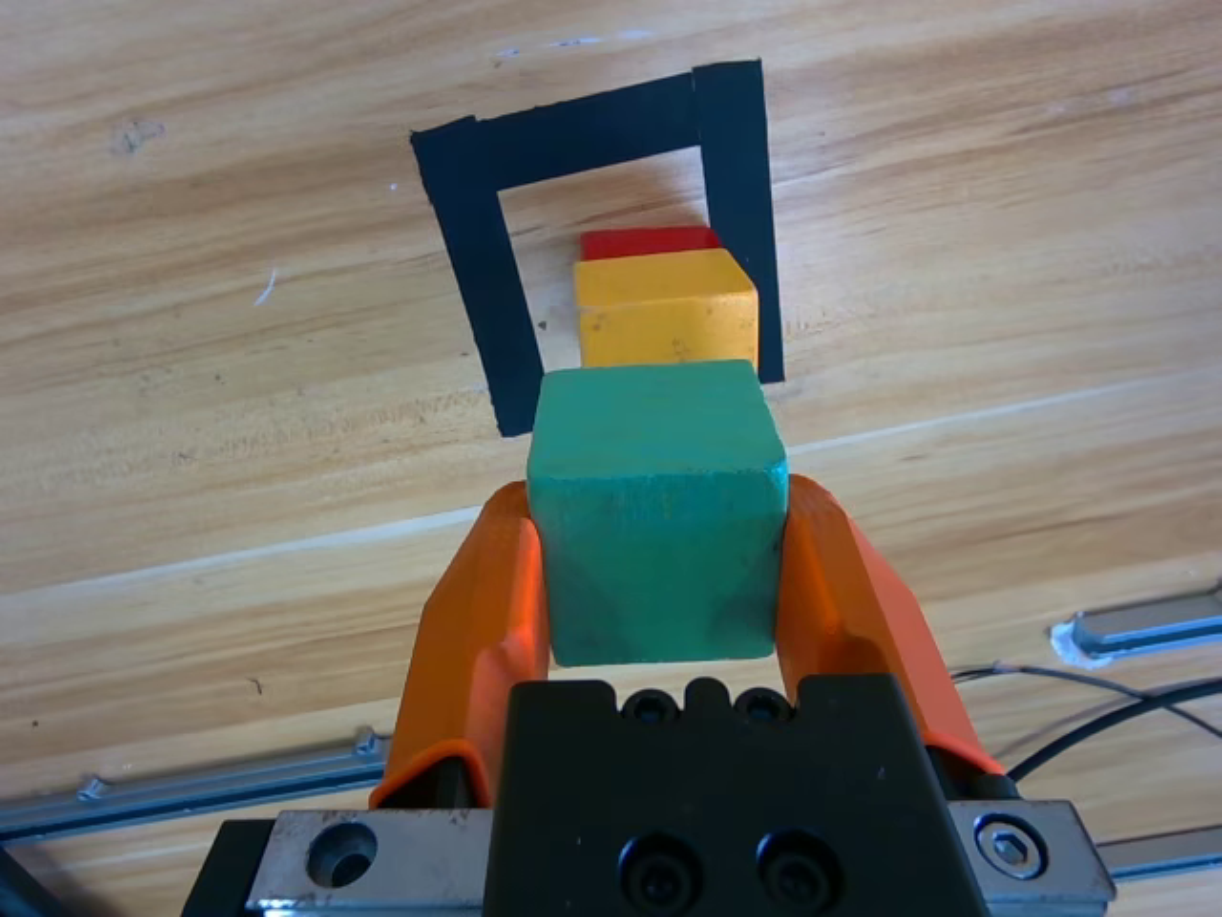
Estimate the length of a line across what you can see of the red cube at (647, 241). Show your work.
Real span ≈ 4.1 cm
Edge pixels: (581, 246), (716, 237)
Span in the image = √((716 − 581)² + (246 − 237)²) = 135 px
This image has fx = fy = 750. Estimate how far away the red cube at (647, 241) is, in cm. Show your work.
Distance from the camera = focal length × real span ÷ span in the image = 750 × 4.1 ÷ 135 = 22.8 cm
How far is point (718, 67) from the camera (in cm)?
21.2
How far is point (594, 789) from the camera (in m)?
0.072
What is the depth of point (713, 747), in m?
0.076
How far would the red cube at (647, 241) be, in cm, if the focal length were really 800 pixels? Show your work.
Distance from the camera = focal length × real span ÷ span in the image = 800 × 4.1 ÷ 135 = 24.3 cm
